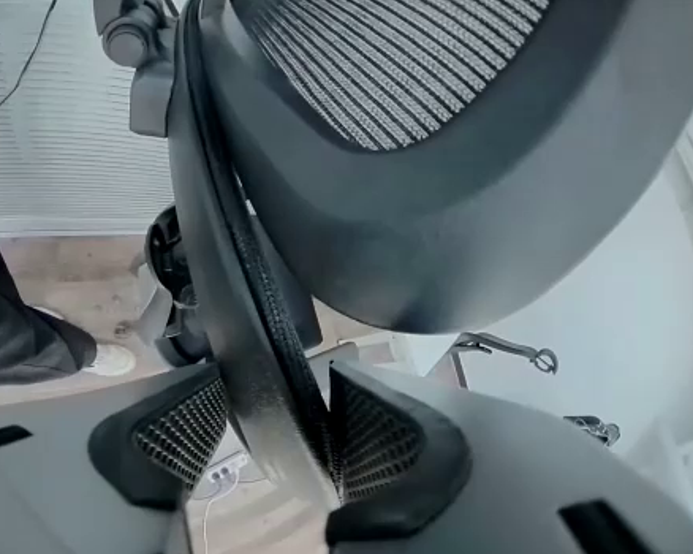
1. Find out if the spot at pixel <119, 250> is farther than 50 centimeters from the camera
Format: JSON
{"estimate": true}
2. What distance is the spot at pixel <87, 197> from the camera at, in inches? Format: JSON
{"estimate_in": 20.8}
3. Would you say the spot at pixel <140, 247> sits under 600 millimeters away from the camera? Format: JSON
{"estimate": false}
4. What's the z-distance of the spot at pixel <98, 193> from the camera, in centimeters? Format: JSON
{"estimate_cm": 54.7}
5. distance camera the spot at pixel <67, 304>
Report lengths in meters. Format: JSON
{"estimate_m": 0.518}
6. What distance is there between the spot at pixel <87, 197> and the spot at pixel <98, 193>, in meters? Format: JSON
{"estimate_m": 0.054}
